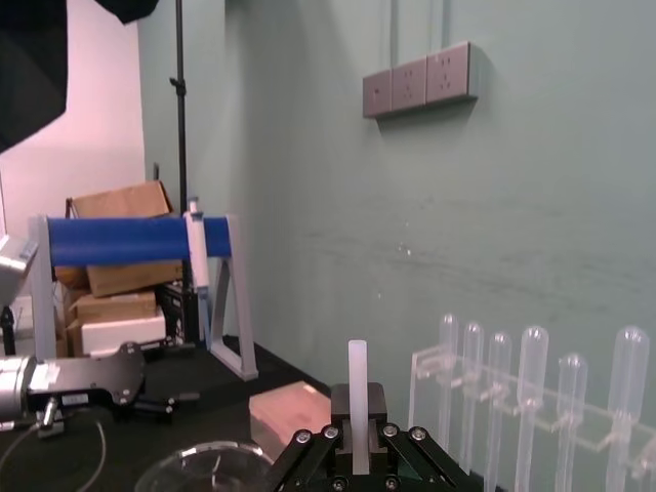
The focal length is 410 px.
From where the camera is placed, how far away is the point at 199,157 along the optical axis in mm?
1742

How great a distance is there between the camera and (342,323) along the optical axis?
104.9cm

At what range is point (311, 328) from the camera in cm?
116.9

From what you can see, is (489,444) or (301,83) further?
(301,83)

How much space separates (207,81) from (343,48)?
0.856m

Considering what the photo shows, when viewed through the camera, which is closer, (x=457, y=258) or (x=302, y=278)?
(x=457, y=258)

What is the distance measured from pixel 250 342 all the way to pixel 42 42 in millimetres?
1030

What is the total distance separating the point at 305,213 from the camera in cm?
114.2

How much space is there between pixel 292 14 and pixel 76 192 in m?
1.804

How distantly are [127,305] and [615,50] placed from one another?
173.4 cm

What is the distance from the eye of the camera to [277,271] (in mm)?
1294

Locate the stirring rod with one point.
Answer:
(358, 379)

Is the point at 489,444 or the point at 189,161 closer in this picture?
the point at 489,444

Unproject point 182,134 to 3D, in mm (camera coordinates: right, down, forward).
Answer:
(-410, -325, 1107)

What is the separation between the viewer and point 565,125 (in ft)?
1.956

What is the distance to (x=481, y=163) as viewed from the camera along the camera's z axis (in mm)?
707

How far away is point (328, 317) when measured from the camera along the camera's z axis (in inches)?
43.15

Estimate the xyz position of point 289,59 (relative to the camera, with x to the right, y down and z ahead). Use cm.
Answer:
(-12.1, -55.0, 114.6)
